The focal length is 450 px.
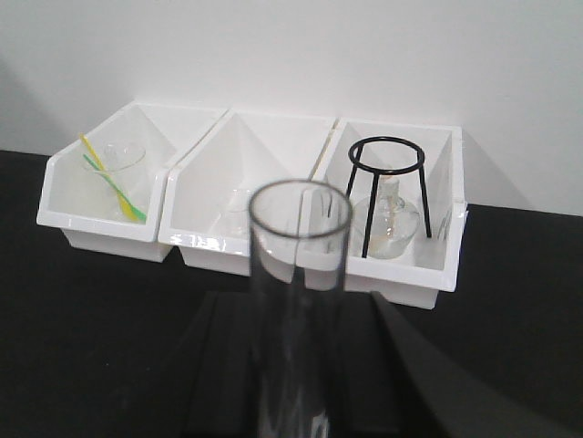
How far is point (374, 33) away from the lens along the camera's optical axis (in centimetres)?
54.4

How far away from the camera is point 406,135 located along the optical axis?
0.594m

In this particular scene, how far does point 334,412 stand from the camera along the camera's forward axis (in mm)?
83

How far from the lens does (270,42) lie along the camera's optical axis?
0.584m

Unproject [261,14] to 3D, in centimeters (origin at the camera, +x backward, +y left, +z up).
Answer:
(-56.7, 3.6, 23.7)

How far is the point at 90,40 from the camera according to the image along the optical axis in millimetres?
652

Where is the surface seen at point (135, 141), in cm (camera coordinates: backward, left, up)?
(-65.9, 22.5, 9.1)

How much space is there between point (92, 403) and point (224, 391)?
39.0 centimetres

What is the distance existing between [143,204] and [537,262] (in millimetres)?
489

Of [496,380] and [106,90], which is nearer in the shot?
[496,380]

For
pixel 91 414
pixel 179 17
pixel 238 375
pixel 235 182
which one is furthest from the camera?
pixel 235 182

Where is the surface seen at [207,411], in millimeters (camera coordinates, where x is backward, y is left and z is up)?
(-72, 13, -33)

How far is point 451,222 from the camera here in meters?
0.435

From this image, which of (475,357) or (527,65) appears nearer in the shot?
(475,357)

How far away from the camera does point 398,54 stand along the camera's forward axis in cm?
55.1

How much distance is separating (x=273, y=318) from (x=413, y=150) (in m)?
0.461

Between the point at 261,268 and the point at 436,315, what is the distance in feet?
1.383

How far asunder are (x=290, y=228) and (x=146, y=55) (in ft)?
2.017

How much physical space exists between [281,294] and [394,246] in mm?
455

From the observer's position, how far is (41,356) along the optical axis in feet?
1.458

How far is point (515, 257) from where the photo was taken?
0.541m

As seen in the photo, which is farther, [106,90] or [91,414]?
[106,90]

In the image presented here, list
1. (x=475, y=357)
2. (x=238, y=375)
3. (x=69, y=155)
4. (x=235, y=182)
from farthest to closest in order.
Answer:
(x=235, y=182) > (x=69, y=155) > (x=475, y=357) > (x=238, y=375)
